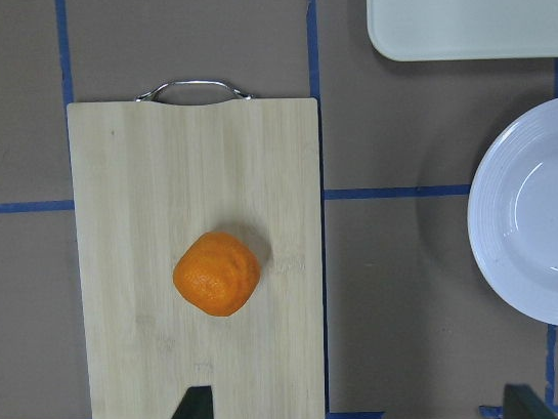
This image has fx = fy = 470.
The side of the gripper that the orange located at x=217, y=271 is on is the left.
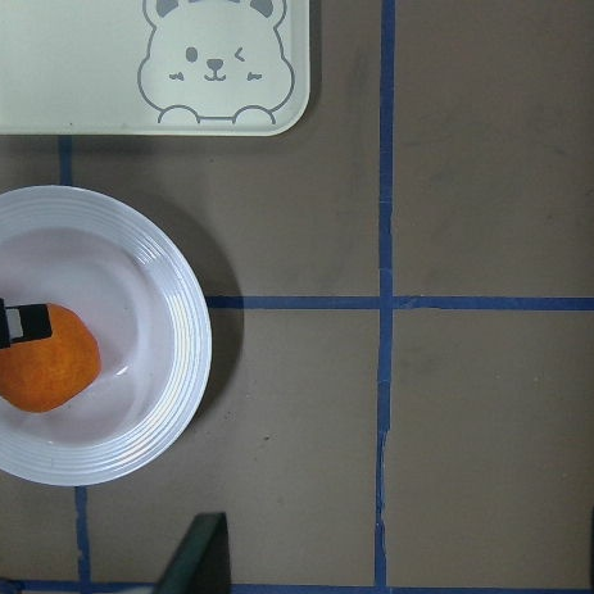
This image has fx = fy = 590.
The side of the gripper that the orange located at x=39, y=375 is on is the left.
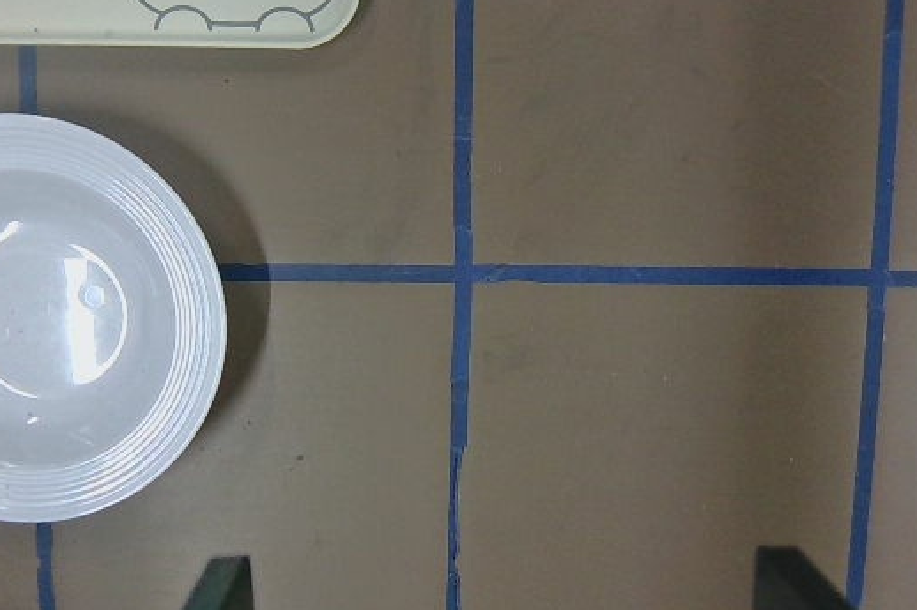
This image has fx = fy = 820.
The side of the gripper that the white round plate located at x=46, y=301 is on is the left.
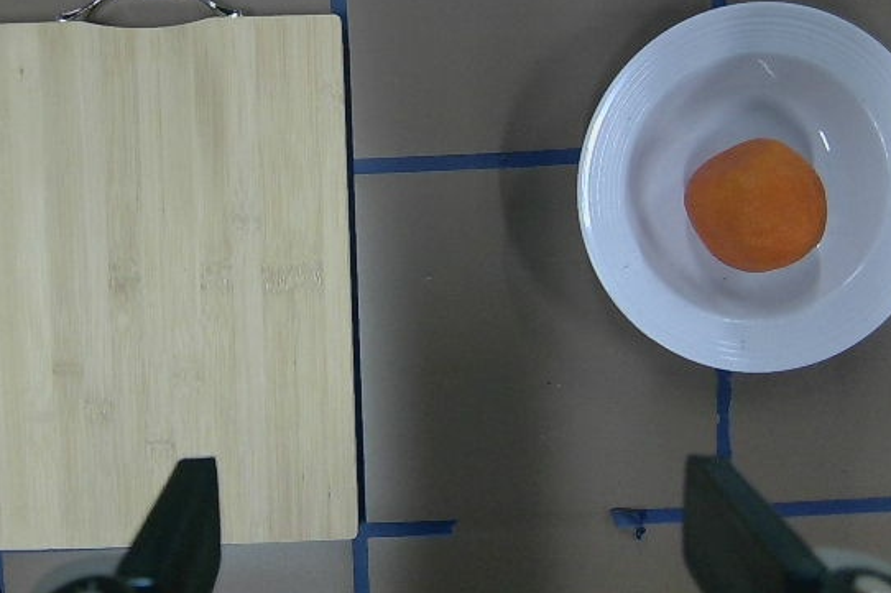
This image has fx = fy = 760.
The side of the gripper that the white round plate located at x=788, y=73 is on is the right.
